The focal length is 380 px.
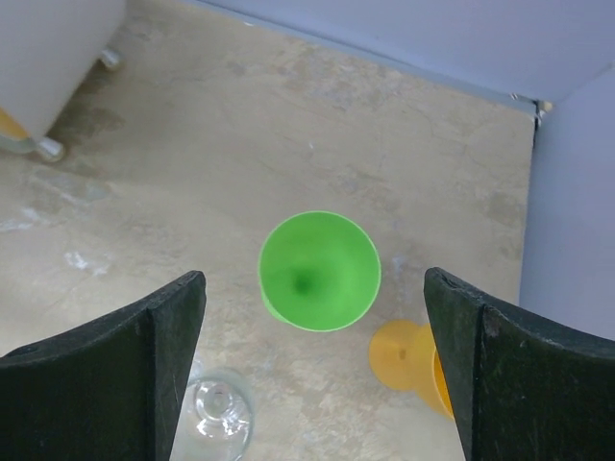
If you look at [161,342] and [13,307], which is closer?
[161,342]

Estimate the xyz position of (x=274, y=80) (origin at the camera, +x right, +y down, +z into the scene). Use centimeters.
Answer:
(-5.0, -19.4, 47.1)

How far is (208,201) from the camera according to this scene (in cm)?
42.3

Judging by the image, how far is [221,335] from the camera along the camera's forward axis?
0.393m

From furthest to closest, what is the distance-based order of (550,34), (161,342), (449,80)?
(449,80)
(550,34)
(161,342)

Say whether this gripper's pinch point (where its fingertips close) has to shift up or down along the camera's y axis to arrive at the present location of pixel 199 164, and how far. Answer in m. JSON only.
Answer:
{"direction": "up", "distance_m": 0.097}

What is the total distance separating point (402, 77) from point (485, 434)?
1.601ft

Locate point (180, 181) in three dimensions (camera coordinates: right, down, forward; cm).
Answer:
(-15.1, -6.0, 42.4)

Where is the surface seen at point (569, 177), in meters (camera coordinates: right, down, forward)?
(0.323, -0.074, 0.471)

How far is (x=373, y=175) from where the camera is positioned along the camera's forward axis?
0.461 metres

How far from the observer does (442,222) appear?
0.460 m

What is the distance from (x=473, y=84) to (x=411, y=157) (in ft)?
0.519

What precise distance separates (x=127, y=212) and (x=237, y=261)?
0.131m

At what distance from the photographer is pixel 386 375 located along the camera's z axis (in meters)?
0.406

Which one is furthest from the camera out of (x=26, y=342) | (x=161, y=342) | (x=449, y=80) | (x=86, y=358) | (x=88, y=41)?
(x=449, y=80)

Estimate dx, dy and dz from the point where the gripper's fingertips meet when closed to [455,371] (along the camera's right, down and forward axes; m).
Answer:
(0.045, 0.026, -0.034)

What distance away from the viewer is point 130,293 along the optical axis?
1.277 feet

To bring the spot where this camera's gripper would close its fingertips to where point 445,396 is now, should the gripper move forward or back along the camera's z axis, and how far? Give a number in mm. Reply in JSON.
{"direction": "forward", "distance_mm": 99}

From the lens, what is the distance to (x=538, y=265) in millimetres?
469

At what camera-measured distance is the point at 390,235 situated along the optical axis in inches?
17.56

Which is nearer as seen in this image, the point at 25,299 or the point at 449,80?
the point at 25,299

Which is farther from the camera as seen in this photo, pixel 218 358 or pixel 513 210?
pixel 513 210

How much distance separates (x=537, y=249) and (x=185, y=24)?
20.79 inches

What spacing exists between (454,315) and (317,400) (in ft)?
1.036

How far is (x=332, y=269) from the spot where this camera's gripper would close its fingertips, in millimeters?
183

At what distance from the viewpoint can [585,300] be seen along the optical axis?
397 millimetres

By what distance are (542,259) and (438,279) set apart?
1.362 feet
